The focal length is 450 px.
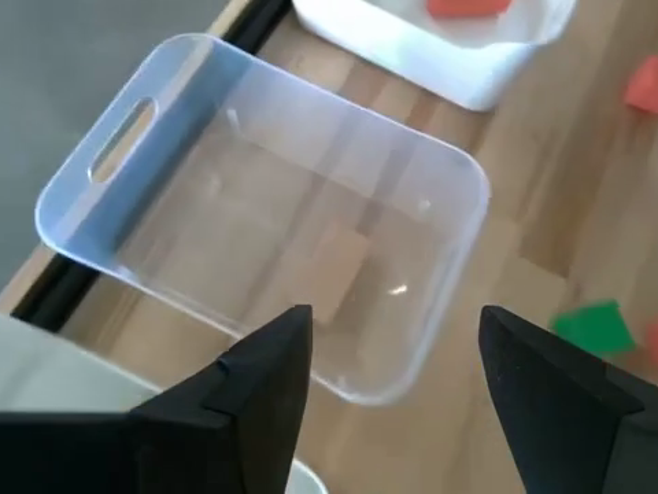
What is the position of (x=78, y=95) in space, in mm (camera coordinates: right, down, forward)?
(-726, -441, 1349)

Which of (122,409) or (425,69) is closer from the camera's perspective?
(122,409)

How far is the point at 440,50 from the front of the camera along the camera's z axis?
292mm

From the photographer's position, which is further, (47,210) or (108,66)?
(108,66)

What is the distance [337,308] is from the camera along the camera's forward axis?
0.28m

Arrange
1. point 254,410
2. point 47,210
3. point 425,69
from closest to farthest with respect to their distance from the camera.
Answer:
point 254,410 → point 47,210 → point 425,69

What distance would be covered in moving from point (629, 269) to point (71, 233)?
35.0 cm

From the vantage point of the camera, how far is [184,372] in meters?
0.27

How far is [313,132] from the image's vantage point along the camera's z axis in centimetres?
32.7

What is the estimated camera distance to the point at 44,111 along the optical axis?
132.9 centimetres

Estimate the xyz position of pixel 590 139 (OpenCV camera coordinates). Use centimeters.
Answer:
(20.3, -8.4, 32.9)

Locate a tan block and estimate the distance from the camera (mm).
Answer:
(332,268), 278 mm

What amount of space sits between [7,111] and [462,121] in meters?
1.45

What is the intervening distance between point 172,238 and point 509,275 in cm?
22.7

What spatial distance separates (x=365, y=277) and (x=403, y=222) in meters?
0.05

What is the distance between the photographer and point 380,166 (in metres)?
0.32

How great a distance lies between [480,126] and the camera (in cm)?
33.1

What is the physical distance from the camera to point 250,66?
0.843ft

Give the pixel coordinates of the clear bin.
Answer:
(265, 235)
